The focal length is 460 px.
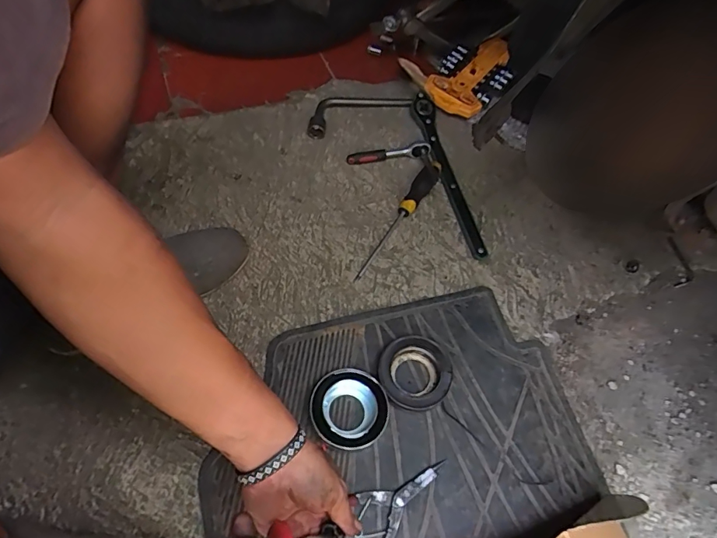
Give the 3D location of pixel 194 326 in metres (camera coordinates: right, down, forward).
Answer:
(-0.122, 0.043, 0.343)

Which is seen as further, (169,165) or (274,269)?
(169,165)

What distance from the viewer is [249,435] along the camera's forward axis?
1.196 feet

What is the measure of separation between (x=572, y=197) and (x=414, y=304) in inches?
13.52

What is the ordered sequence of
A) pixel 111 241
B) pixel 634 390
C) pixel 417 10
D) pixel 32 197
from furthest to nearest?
pixel 417 10 > pixel 634 390 > pixel 111 241 > pixel 32 197

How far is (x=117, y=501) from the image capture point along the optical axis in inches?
19.27

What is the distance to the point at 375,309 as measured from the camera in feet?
2.16

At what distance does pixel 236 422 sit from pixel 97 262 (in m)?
0.16

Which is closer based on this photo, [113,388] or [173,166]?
[113,388]

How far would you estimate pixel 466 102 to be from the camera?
2.780 feet

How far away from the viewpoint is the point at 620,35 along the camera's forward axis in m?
0.49

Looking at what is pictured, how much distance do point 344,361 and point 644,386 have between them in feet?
1.38

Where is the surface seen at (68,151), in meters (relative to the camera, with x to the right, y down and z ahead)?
(-0.184, -0.075, 0.292)

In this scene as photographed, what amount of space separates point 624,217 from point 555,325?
238 mm

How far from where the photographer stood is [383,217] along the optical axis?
29.32 inches

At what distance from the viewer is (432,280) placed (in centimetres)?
69.3

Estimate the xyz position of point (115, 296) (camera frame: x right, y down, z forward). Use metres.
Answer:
(-0.166, 0.019, 0.313)

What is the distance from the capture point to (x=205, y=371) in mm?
346

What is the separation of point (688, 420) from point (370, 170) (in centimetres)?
59.1

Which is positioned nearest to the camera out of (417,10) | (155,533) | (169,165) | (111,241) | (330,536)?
(111,241)

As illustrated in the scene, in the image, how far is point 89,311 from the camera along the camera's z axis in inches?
12.20

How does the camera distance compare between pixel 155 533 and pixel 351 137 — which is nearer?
pixel 155 533
